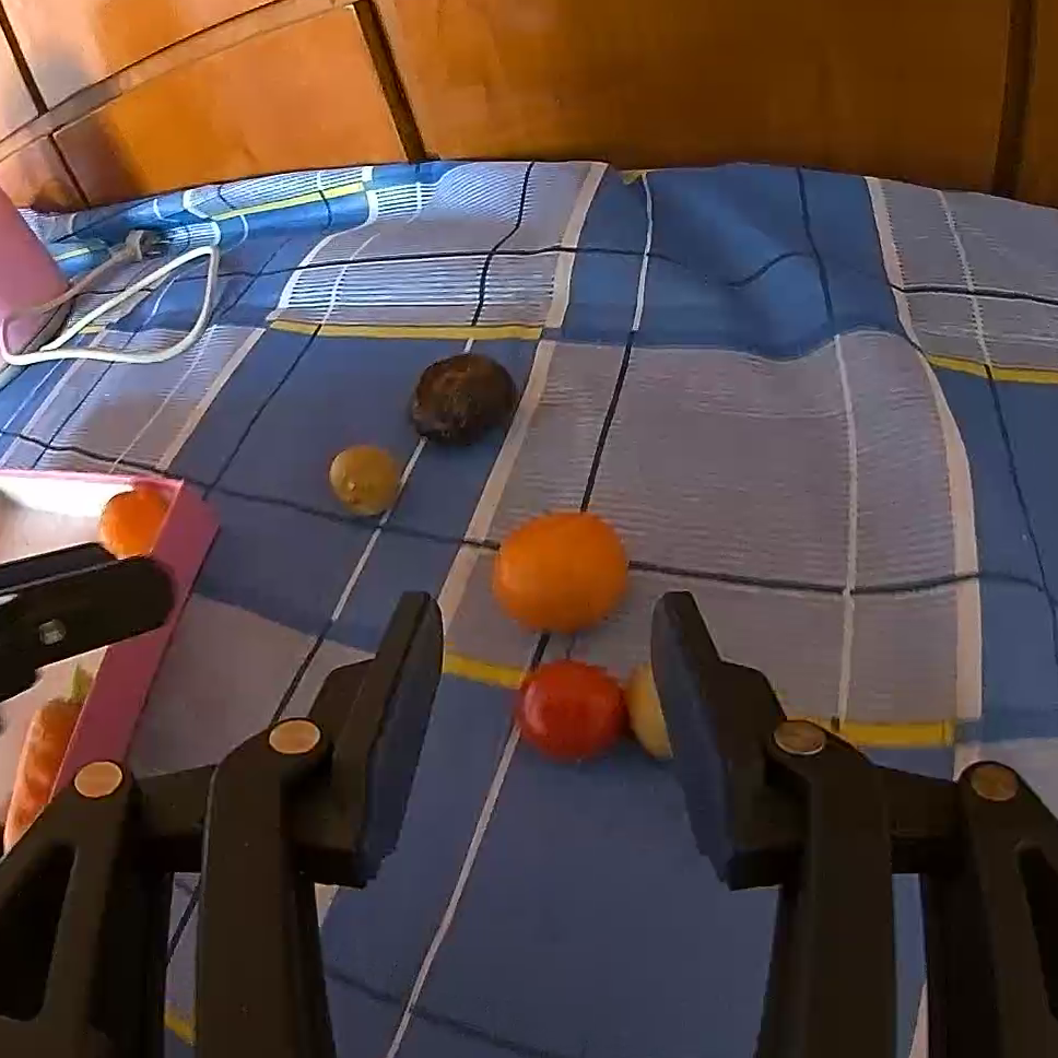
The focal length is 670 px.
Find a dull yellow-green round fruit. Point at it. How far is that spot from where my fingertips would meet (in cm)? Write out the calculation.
Where the fingertips would meet: at (551, 614), depth ≈ 12.9 cm
Dull yellow-green round fruit: at (364, 479), depth ≈ 24.9 cm
Forward = object depth - fingertip depth = 24.9 - 12.9 = 12.0 cm
Right of the fingertips ≈ -7.0 cm
Down from the fingertips ≈ -1.8 cm
Straight-line distance = sqrt(forward^2 + right^2 + down^2) = sqrt(12.0^2 + (-7.0)^2 + (-1.8)^2) = 14.0 cm
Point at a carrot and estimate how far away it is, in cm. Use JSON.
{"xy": [47, 749], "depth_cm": 16.6}
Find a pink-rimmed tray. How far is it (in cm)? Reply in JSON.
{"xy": [143, 660], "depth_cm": 21.2}
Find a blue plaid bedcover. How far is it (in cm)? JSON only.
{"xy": [998, 454], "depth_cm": 21.2}
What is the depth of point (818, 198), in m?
0.320
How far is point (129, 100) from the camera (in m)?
0.434
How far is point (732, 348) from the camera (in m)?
0.278
